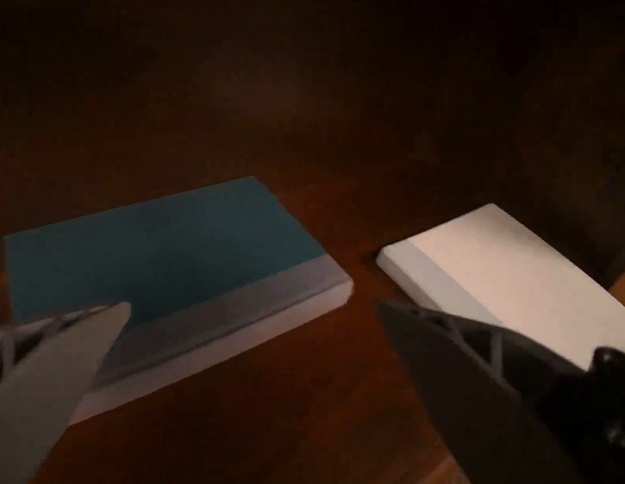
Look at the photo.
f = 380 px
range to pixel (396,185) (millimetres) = 494
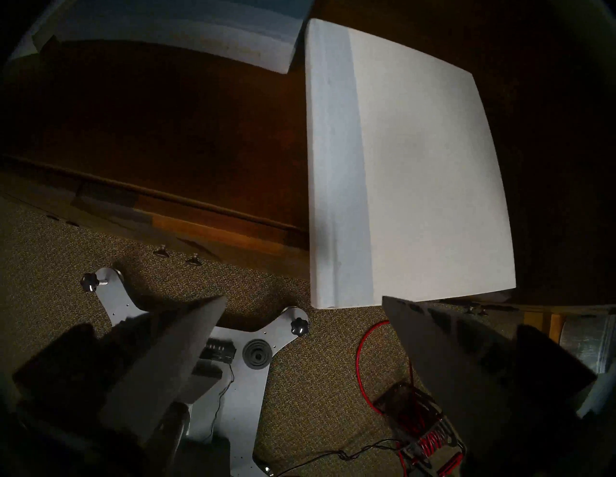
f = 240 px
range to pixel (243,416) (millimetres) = 721
